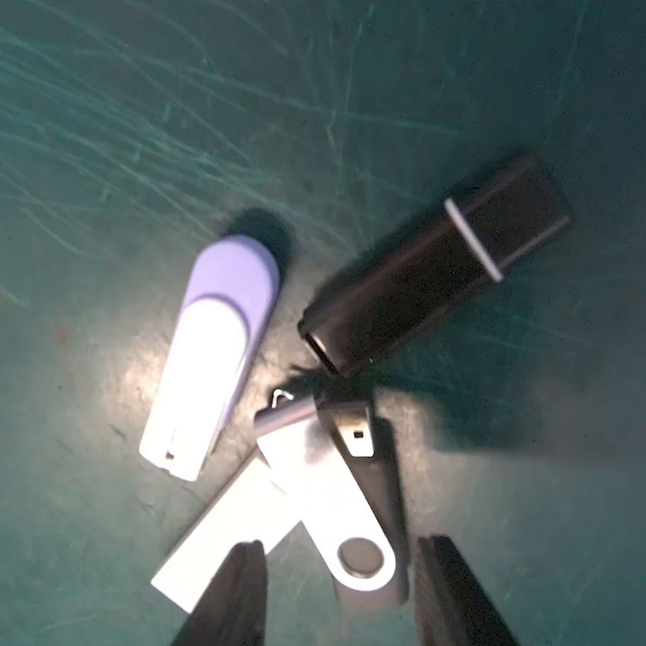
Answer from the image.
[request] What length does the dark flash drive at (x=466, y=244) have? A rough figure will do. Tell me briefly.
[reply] Roughly 6 centimetres.
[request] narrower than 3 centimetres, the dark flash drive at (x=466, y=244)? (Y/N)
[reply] Y
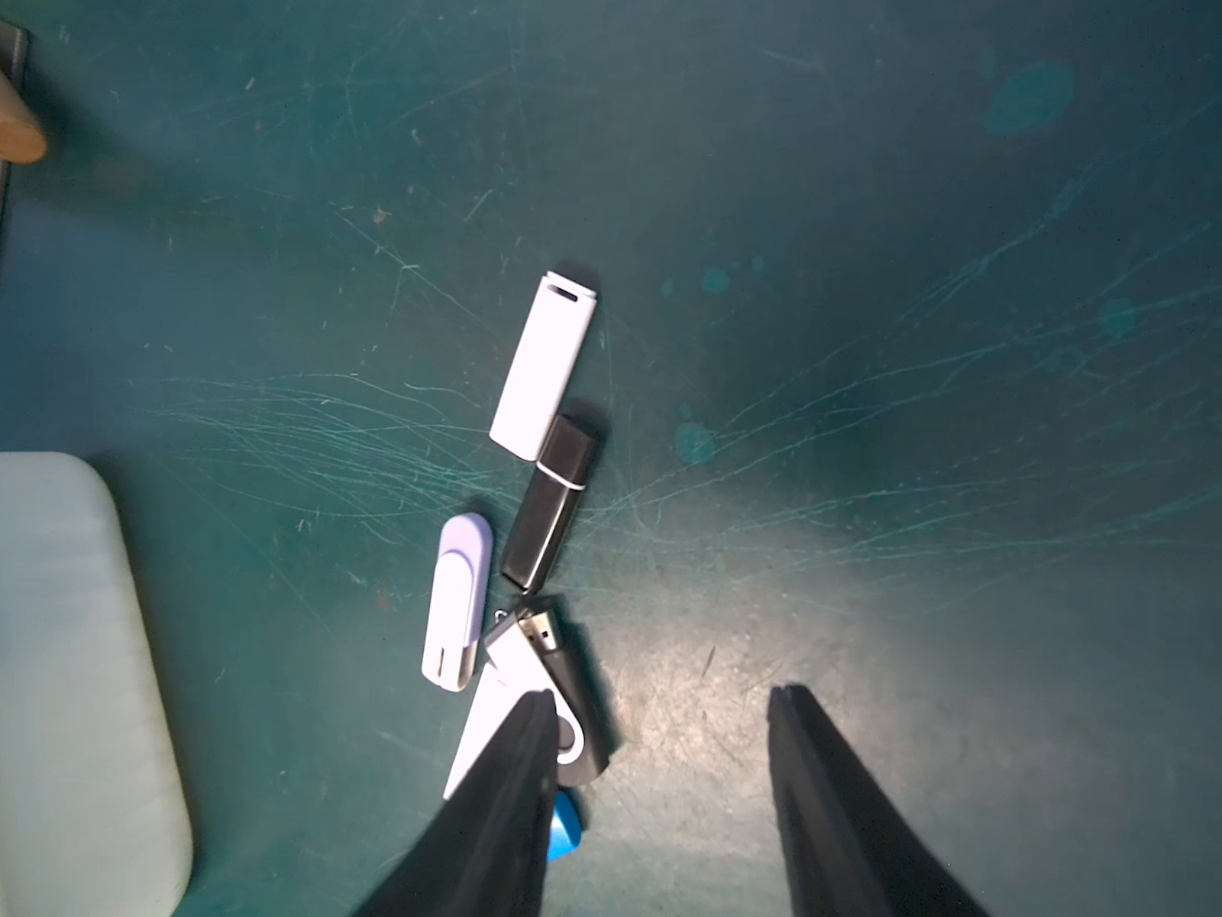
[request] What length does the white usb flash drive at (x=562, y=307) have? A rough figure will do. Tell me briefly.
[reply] Roughly 6 centimetres.
